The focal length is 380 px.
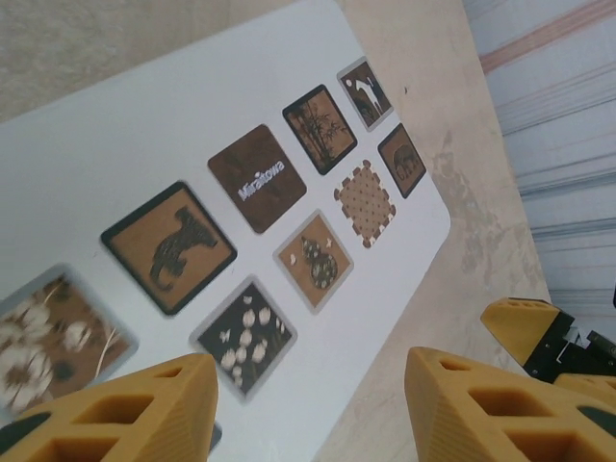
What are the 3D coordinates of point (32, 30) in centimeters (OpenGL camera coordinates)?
(-14.2, 10.4, -19.4)

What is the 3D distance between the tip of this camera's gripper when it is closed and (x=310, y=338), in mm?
83

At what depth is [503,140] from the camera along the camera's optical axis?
56.1 cm

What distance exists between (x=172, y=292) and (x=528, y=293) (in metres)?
0.556

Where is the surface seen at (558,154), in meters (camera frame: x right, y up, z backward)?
(0.395, 0.115, -0.575)

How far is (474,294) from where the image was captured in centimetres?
44.2

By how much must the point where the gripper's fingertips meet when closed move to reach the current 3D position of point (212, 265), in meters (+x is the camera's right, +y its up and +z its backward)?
(-0.037, 0.020, -0.056)

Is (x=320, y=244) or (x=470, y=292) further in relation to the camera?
(x=470, y=292)

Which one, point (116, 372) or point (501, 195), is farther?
point (501, 195)

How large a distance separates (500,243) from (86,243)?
513 mm

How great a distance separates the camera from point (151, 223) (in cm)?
13.7

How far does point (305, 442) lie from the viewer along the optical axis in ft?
0.548

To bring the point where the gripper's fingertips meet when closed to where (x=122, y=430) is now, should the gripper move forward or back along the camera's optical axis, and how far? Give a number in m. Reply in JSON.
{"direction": "back", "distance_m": 0.035}

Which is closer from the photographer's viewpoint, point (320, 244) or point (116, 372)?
point (116, 372)

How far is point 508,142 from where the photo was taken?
0.619m

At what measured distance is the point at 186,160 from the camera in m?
0.148

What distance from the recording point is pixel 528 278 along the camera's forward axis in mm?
549

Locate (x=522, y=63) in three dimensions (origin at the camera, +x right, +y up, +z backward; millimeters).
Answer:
(334, 254, -569)

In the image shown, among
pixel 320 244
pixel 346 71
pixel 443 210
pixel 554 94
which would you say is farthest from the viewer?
pixel 554 94

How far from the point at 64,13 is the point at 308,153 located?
158 mm

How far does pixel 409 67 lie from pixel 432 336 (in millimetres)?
294

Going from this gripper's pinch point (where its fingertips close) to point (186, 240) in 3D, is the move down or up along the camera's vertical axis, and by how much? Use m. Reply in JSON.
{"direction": "up", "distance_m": 0.030}

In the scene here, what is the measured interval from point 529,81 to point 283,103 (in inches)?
21.69

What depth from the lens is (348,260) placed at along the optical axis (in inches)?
7.79

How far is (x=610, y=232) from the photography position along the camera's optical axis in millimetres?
563

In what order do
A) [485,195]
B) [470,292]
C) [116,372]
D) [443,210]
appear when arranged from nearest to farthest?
[116,372] → [443,210] → [470,292] → [485,195]

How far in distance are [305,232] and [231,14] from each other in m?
0.194
